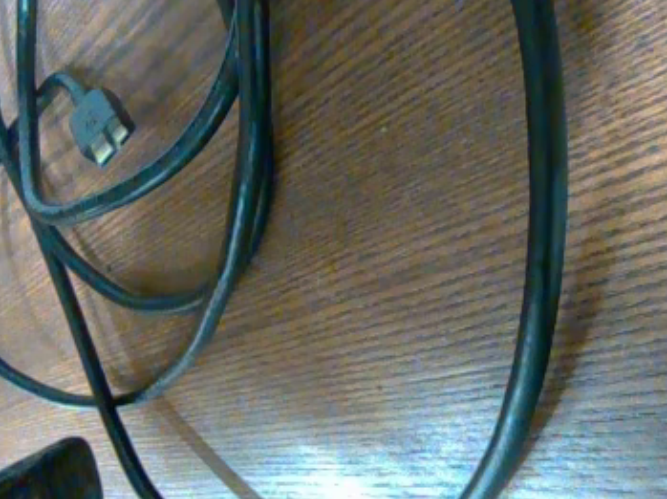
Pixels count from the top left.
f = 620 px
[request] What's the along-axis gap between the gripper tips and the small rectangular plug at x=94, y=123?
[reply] 11.5 centimeters
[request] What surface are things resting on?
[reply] A brown wood-grain tabletop
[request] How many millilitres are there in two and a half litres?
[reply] 2,500 millilitres
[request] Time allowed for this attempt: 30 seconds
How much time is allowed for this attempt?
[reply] The attempt is allowed 30 seconds.
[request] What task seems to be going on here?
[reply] It looks like the gripper is being used to handle a loose dark cable, though the exact task isn't clear.
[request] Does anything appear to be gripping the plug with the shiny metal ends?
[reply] No, nothing appears to be gripping it.
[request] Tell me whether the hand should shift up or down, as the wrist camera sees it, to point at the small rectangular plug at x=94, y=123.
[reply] Up
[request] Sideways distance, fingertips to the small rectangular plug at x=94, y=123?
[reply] 9.5 centimeters left
